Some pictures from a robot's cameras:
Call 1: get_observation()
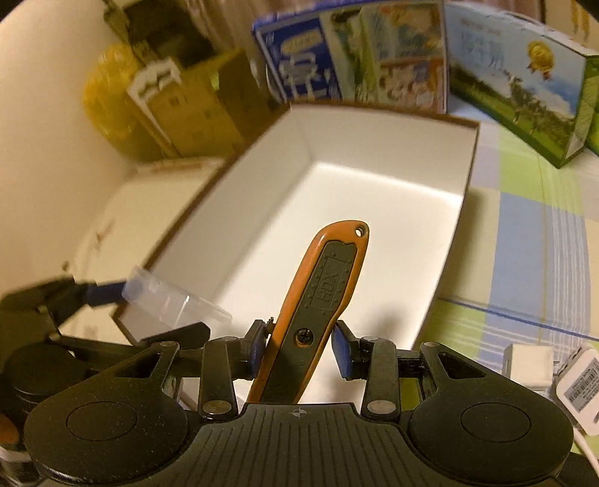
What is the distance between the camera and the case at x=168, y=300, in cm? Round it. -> 18 cm
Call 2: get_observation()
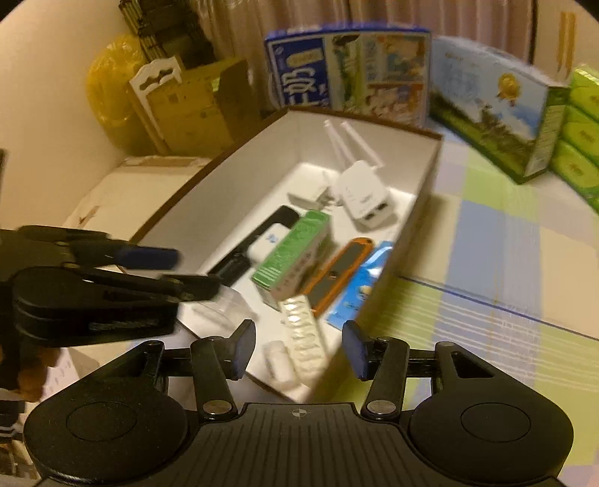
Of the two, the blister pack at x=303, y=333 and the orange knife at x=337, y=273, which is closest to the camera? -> the blister pack
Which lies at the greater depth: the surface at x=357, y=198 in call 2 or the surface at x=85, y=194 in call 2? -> the surface at x=85, y=194 in call 2
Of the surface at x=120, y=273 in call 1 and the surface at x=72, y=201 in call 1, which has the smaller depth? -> the surface at x=120, y=273 in call 1
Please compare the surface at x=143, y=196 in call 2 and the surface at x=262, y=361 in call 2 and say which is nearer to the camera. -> the surface at x=262, y=361 in call 2
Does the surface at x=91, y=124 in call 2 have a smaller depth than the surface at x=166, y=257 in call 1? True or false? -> false
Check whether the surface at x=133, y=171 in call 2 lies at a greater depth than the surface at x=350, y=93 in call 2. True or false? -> true
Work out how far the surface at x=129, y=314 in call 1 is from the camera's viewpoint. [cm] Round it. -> 24 cm
